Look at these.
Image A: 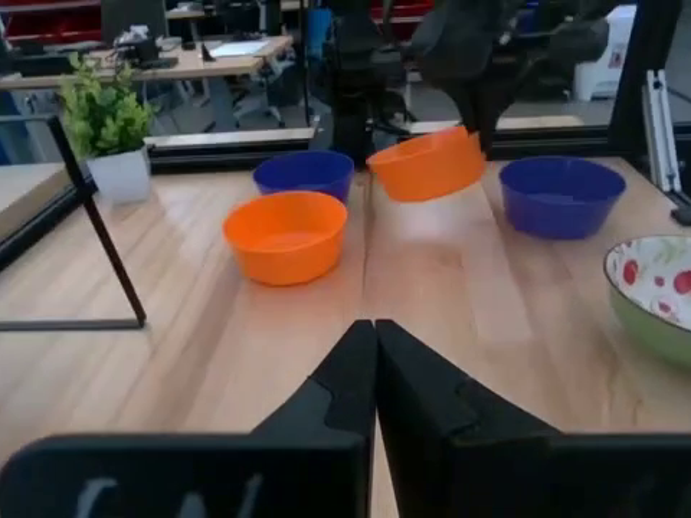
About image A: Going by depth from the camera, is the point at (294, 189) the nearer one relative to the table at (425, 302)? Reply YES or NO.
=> NO
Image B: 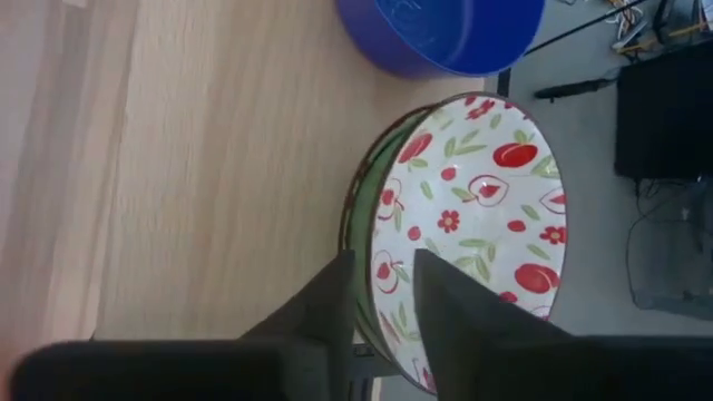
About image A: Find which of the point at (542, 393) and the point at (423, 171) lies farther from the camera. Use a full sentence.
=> Between the point at (542, 393) and the point at (423, 171), the object deeper in the scene is the point at (423, 171).
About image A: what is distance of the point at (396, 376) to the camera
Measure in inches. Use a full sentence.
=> Along the camera's viewing axis, the point at (396, 376) is 3.2 in out.
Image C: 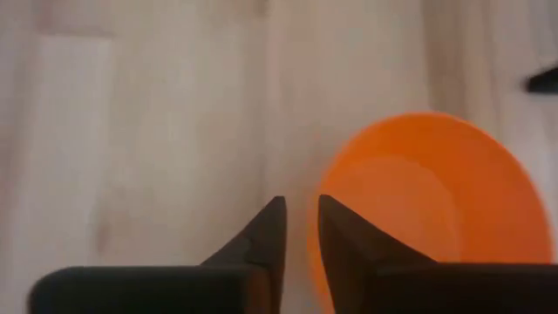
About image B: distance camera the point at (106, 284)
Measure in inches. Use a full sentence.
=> Relative to the camera, the point at (106, 284) sits at a depth of 5.6 in.
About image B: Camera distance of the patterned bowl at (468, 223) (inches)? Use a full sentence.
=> The distance between the lens and the patterned bowl at (468, 223) is 7.2 in.
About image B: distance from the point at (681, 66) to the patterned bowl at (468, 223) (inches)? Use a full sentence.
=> The direct distance between the point at (681, 66) and the patterned bowl at (468, 223) works out to 90.8 in.
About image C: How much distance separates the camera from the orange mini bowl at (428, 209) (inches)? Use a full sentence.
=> The z-distance from the camera to the orange mini bowl at (428, 209) is 6.5 in.
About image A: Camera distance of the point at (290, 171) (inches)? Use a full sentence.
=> The range from the camera to the point at (290, 171) is 22.7 in.
